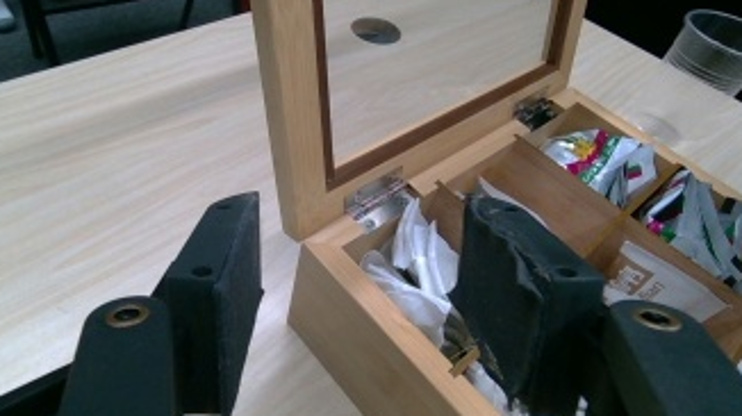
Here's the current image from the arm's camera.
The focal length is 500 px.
Can the hand, opened 36 millimeters, get around the lid hinge near (x=376, y=203)?
A: Yes
B: No
A
How far does the camera sit from the cup near (x=724, y=51)?
A: 83 millimeters
B: 171 millimeters
C: 40 millimeters
D: 354 millimeters
D
How far is the cup near (x=724, y=51) to the lid hinge near (x=376, y=203)?
A: 891 millimeters
B: 527 millimeters
C: 311 millimeters
C
